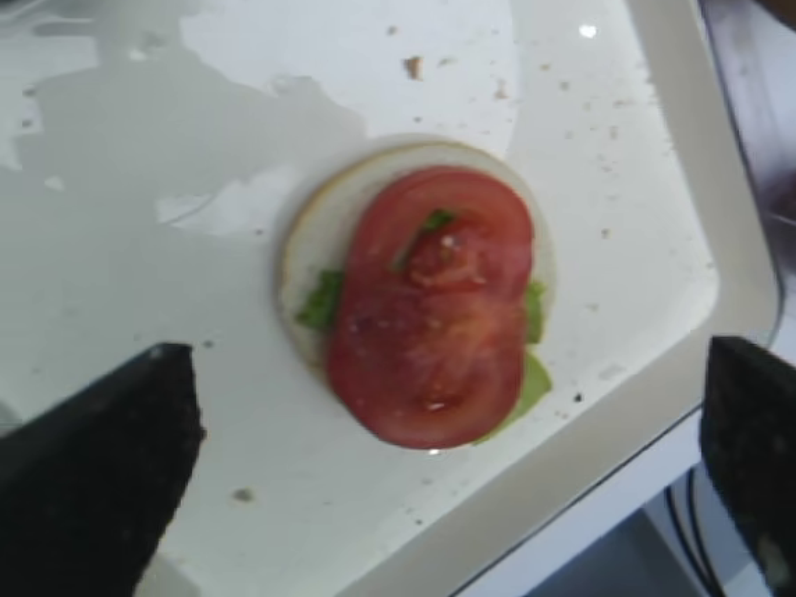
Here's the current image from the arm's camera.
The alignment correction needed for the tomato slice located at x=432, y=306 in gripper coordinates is 0.005m to the left and 0.025m down.
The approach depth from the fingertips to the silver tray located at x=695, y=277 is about 0.154m.
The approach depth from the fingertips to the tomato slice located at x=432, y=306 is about 0.079m.
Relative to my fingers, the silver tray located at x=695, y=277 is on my right.
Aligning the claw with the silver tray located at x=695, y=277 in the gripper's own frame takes 0.104m to the right and 0.051m down.
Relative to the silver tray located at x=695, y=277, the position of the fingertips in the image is lower.
